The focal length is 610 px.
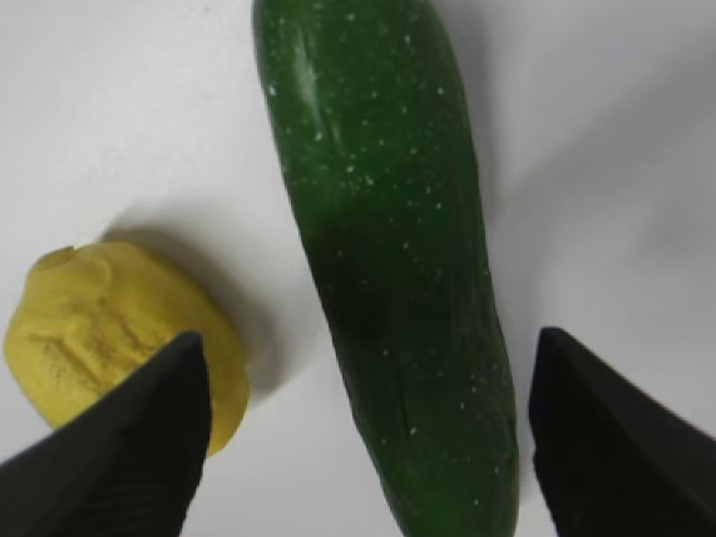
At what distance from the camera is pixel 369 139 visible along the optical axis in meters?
0.11

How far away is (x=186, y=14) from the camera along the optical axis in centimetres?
15.1

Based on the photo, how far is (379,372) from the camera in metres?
0.13

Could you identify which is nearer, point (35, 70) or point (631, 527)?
point (631, 527)

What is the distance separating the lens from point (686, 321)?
16.2cm

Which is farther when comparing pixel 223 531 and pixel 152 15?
pixel 223 531

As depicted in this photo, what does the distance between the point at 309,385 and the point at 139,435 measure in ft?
0.34

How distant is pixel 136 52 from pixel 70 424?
104 millimetres

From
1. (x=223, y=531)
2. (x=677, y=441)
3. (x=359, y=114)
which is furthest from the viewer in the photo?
(x=223, y=531)

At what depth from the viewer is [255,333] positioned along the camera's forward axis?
0.19 metres

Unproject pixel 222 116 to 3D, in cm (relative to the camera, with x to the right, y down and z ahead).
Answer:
(-3.5, -4.0, 16.0)

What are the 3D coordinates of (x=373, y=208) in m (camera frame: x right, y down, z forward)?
(0.003, -0.011, 0.117)

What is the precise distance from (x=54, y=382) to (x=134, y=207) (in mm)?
51

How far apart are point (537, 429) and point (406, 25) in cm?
7.9

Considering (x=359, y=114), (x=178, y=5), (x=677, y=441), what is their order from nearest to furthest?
1. (x=677, y=441)
2. (x=359, y=114)
3. (x=178, y=5)

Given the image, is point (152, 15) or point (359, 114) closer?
point (359, 114)

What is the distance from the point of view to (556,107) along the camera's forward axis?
145mm

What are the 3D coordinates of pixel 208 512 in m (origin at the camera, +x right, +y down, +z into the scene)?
(-0.051, 0.084, 0.219)

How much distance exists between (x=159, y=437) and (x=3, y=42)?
0.12 metres

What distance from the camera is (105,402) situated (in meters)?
0.09

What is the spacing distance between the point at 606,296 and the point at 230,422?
0.344ft

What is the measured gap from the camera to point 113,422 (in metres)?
0.09

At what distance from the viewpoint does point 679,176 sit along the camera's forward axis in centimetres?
14.7
